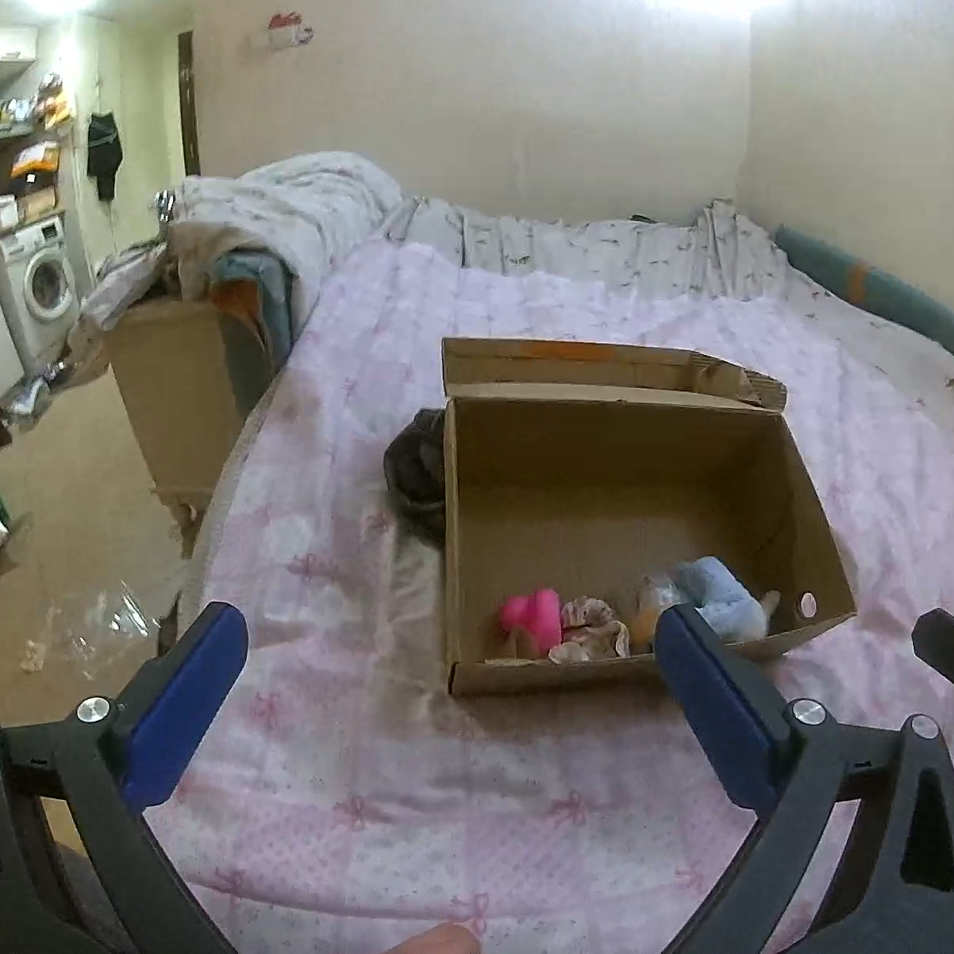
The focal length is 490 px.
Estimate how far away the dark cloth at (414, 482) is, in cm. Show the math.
Physical size ≈ 10.4 cm
Edges: (414, 417), (414, 532)
Apparent size = 532 - 417 = 115 px
Depth = focal length * physical size / apparent size = 490 * 10.4 / 115 = 44.3 cm
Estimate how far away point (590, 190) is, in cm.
154.1
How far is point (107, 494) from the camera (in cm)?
119.9
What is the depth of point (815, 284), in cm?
110.9
